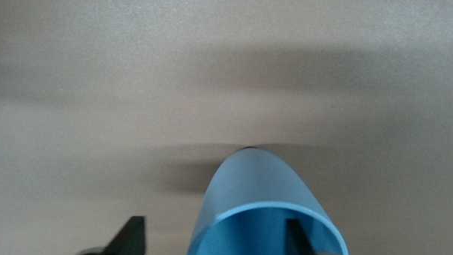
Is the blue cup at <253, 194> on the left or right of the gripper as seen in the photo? right
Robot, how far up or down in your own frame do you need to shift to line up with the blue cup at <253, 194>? 3.4cm up.
